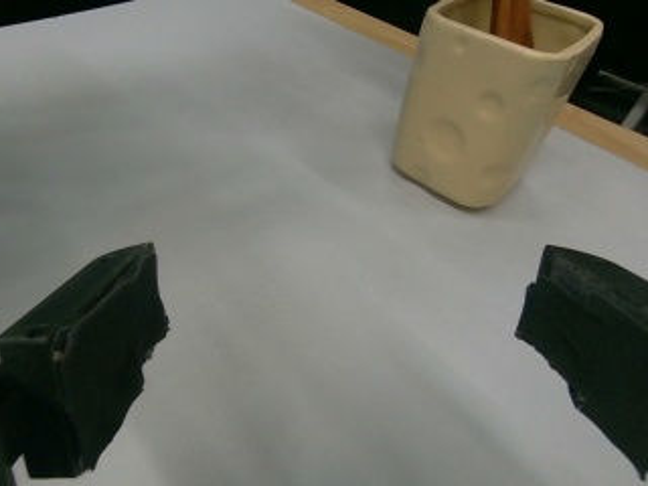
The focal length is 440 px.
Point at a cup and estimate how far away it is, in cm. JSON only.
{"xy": [493, 96], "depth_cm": 23.7}
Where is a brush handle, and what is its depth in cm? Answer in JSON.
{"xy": [511, 21], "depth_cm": 27.8}
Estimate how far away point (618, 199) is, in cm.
31.9
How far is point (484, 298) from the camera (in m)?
0.249
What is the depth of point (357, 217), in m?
0.288
